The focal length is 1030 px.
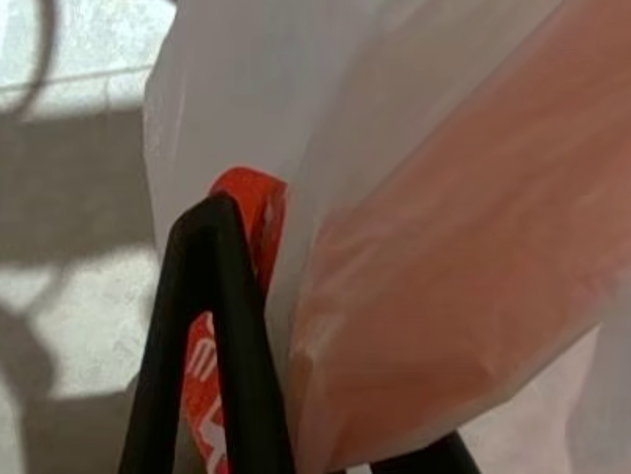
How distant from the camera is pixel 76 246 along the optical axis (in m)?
0.557

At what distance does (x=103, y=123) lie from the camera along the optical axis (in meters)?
0.526

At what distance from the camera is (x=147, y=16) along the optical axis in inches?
19.92

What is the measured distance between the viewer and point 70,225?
1.805 ft

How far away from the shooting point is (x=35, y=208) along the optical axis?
54.0cm

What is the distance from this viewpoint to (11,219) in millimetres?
540
